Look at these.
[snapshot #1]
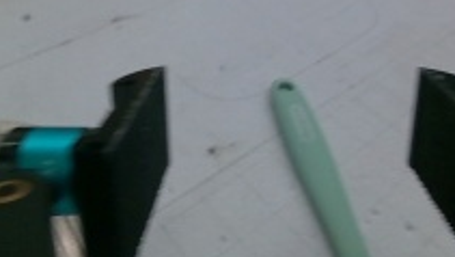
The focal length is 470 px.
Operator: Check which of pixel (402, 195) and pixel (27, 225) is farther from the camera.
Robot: pixel (402, 195)
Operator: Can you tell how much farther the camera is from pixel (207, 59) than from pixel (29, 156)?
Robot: 0.185 m
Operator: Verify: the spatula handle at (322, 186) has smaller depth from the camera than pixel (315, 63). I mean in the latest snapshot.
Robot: yep
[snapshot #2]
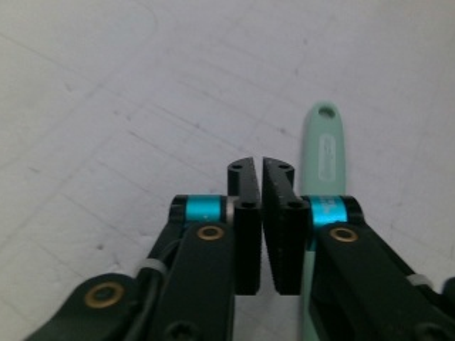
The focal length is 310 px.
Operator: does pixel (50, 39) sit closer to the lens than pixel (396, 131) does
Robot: nope
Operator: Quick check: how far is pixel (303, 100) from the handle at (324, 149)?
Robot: 0.033 m
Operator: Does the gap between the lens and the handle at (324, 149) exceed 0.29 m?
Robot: nope
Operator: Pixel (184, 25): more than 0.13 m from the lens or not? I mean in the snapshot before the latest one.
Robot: yep
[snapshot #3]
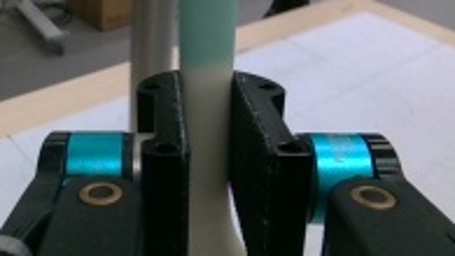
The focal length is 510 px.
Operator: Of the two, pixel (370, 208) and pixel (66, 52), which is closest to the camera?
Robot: pixel (370, 208)
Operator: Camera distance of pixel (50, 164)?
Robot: 0.076 m
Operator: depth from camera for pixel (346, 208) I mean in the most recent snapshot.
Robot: 0.069 m
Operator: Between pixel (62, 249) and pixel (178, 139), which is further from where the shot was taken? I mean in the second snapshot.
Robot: pixel (178, 139)
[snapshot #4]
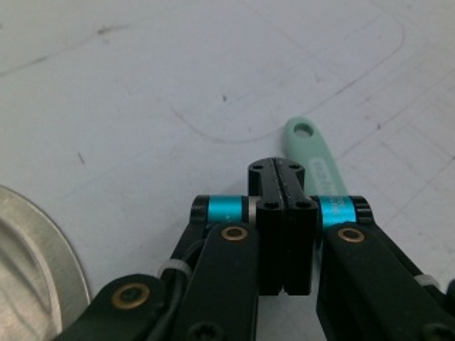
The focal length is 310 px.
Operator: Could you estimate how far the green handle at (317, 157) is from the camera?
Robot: 0.112 m
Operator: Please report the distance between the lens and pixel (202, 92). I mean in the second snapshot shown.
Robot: 0.157 m
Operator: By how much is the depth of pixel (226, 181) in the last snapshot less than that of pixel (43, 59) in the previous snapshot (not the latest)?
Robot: 1.710 m
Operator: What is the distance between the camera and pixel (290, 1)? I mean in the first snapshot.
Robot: 0.306 m
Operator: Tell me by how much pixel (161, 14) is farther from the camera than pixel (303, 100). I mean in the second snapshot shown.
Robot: 0.031 m
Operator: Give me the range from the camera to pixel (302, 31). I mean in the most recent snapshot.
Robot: 0.168 m
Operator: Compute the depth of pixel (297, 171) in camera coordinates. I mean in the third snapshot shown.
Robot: 0.077 m
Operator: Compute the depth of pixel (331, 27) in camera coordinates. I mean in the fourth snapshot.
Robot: 0.171 m
